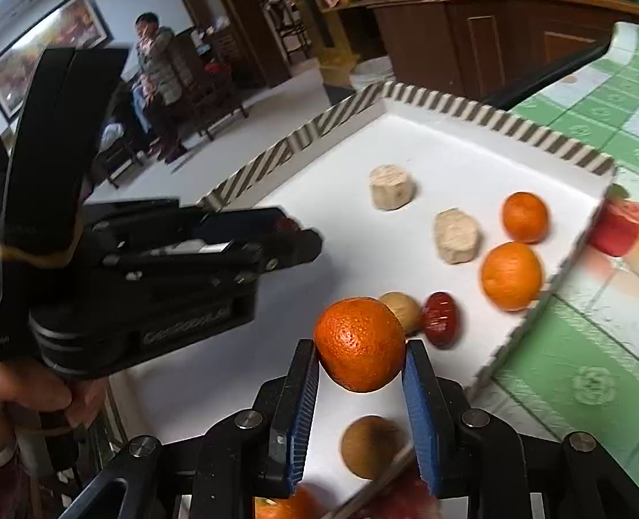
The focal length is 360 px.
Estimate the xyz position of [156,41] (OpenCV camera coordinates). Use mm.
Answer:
(-1287, -1645, 2158)

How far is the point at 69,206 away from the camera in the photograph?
0.085 metres

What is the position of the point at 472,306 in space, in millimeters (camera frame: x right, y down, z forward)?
(80, 25, 176)

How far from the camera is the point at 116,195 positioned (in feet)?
10.082

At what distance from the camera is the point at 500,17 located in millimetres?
969

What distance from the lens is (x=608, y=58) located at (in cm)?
31.7

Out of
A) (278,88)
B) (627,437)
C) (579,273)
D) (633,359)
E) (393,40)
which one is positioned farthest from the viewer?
(278,88)

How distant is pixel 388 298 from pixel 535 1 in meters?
1.308

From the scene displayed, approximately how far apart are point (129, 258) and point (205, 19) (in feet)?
15.502

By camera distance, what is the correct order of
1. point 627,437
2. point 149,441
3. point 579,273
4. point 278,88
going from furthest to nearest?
point 278,88 → point 579,273 → point 627,437 → point 149,441

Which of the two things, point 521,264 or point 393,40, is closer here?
point 521,264

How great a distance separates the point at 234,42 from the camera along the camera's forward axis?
312.5cm

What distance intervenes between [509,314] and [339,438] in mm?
106

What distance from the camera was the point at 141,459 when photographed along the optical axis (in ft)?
0.213

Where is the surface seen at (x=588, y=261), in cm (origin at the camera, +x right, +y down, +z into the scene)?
(15.7, 0.1, 16.6)

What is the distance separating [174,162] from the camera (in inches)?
115.28

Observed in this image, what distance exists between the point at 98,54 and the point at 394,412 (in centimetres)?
17.9

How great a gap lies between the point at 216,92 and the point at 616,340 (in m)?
3.270

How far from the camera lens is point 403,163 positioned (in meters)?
0.270

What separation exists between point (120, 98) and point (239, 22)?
1.421 meters

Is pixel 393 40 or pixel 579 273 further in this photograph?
pixel 393 40

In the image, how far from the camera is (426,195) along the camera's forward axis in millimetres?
240

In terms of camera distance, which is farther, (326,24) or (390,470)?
(326,24)
